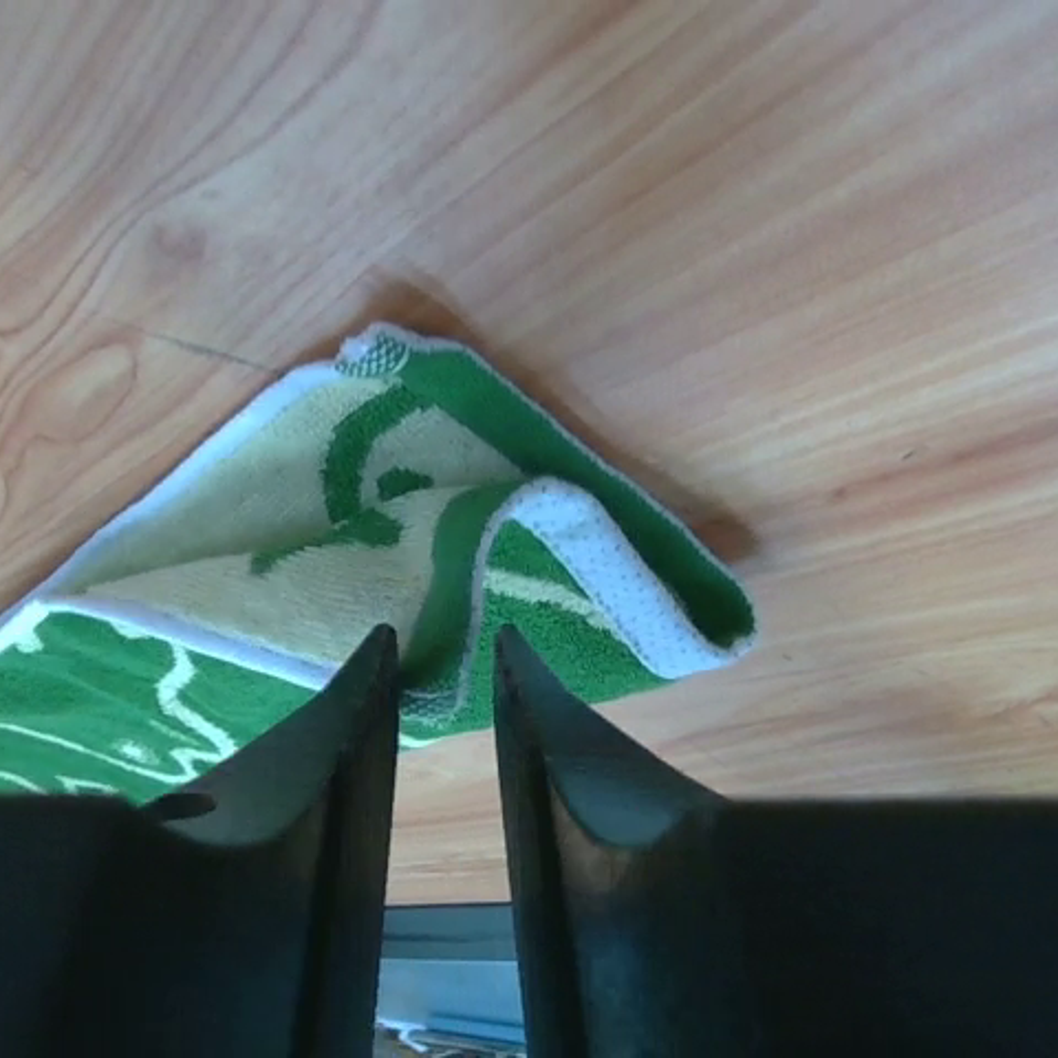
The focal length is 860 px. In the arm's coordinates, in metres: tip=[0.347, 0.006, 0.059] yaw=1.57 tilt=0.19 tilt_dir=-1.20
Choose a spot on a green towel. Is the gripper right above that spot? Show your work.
Green towel: at (391, 486)
Spot straight below the gripper: (459, 580)
Offset right in the image ~ -0.018 m
Offset up in the image ~ -0.007 m, ignoring height (the point only appears above the landing spot because of the viewpoint)
Image right, in the arm's axes = (cos(yaw), sin(yaw)) = (cos(1.57), sin(1.57)) = (0.001, 1.000)
Image up, in the arm's axes = (-sin(yaw), cos(yaw)) = (-1.000, 0.001)
Move = offset right * image right + offset up * image up = -0.018 * (0.001, 1.000) + (-0.007) * (-1.000, 0.001) = (0.007, -0.018) m
New position = tip + move = (0.347, 0.006) + (0.007, -0.018) = (0.354, -0.012) m
Distance to move = sqrt(0.007**2 + (-0.018)**2) = 0.019 m
Lined up (within 0.02 m)? 0.019 < 0.02, so yes
